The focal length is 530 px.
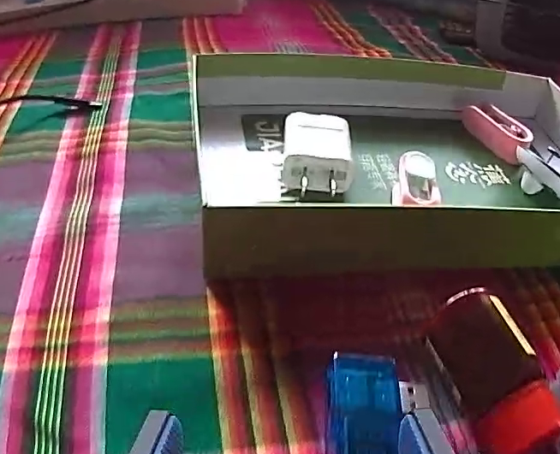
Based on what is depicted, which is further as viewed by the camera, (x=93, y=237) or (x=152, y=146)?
(x=152, y=146)

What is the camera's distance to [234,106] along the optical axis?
31.5cm

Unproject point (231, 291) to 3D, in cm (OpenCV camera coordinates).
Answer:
(-1.9, 2.5, 20.3)

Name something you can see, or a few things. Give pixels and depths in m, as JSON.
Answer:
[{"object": "shallow green-and-white cardboard tray", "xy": [425, 241], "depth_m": 0.208}, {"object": "translucent blue plastic usb stick", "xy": [364, 433], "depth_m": 0.146}, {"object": "red cap", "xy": [523, 424], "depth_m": 0.139}]

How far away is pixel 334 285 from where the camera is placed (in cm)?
20.9

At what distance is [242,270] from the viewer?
0.673 feet

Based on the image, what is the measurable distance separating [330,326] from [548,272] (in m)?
0.12

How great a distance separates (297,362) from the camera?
18.0 cm

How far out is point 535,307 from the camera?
8.36 inches

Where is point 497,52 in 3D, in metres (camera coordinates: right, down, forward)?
(0.203, -0.169, 0.451)

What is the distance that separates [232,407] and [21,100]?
259 mm

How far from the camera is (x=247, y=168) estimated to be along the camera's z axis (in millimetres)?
266

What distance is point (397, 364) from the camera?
184 millimetres

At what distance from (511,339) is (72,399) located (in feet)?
0.48

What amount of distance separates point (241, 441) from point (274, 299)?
61mm

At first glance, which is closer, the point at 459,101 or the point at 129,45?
the point at 459,101

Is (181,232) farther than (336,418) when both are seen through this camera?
Yes

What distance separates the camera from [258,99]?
0.31 metres
